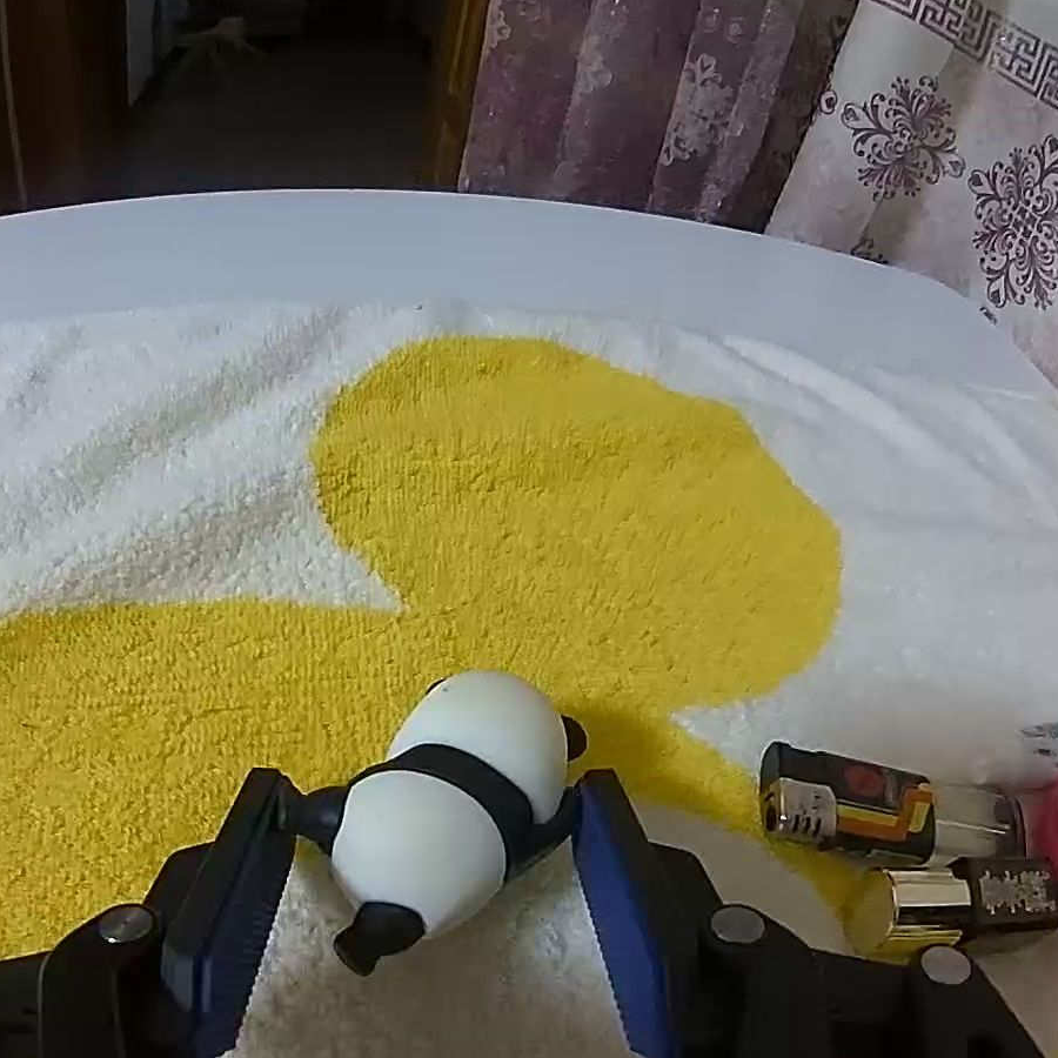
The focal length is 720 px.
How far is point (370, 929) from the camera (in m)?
0.095
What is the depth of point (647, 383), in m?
0.235
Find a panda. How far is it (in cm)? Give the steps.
Location: (459, 812)
Edge pixels: (380, 763), (502, 886)
Apparent span = √((502 − 380)² + (886 − 763)²) = 173 px
True span ≈ 2.6 cm
Depth = focal length × true span ÷ apparent span = 720 × 2.6 ÷ 173 = 10.8 cm
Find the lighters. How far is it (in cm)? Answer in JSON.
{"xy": [894, 812], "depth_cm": 13.4}
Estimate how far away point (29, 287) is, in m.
0.243
